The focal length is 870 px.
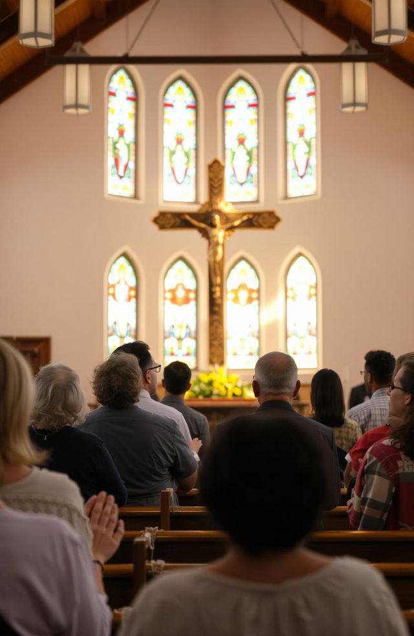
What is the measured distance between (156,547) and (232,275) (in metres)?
10.7

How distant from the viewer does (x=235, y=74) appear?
1345 centimetres

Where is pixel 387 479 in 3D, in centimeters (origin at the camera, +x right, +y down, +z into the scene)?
(54, 48, 259)

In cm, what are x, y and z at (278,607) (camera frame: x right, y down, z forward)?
(9, 36, 107)

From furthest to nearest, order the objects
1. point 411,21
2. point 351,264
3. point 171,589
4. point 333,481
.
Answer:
point 351,264
point 411,21
point 333,481
point 171,589

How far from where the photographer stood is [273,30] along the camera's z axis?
515 inches

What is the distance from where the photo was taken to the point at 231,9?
1327cm

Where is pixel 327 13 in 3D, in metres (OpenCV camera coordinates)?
(1.74, -4.39, 12.53)

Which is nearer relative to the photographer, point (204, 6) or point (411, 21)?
point (411, 21)

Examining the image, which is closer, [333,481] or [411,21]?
[333,481]

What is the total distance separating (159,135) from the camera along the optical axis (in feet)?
43.4

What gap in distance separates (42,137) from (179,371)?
8.31m

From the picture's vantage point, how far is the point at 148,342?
1274cm

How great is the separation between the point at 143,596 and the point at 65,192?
1168 cm

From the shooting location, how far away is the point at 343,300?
1248 cm

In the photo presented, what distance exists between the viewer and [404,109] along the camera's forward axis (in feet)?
40.7

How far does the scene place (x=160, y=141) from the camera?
13219 millimetres

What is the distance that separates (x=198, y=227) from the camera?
33.7 ft

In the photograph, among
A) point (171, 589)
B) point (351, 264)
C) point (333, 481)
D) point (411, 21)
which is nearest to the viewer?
point (171, 589)

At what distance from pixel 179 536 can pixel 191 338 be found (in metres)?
10.6

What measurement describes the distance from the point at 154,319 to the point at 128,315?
41cm

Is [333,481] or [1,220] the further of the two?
[1,220]

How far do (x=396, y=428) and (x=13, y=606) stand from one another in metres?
1.49
